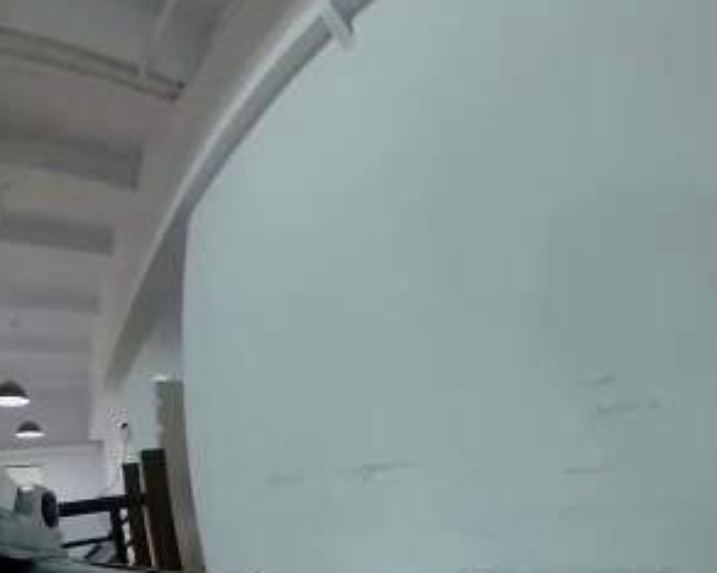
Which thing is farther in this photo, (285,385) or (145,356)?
(145,356)

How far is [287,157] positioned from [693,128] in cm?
89.0

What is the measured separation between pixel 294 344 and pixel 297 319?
0.050m

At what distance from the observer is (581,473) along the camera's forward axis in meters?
0.295

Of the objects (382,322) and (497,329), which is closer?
(497,329)

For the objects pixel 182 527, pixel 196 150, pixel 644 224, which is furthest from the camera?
pixel 182 527

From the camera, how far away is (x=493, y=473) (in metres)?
0.373

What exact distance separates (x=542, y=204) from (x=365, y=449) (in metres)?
0.438

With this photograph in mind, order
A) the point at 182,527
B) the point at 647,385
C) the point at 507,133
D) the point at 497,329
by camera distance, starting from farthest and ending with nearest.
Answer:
the point at 182,527
the point at 507,133
the point at 497,329
the point at 647,385

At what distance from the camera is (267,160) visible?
1.116 m

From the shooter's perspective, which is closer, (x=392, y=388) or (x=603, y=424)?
(x=603, y=424)

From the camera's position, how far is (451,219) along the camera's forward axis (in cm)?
52.4

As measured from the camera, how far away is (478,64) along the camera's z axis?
0.572 meters

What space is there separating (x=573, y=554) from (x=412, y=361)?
0.332 m

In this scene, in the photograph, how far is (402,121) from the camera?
2.211ft

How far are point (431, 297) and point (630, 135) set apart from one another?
32.3 cm

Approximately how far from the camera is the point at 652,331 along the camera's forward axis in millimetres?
285

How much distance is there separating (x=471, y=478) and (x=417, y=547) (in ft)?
0.488

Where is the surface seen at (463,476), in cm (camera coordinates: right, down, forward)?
(12.5, 23.3, 40.3)

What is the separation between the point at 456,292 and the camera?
48.5cm

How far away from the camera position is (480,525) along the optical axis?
1.196 ft

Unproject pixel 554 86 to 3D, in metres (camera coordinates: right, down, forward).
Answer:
(0.239, -0.285, 0.453)

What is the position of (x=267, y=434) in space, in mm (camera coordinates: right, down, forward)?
(-217, 321, 807)
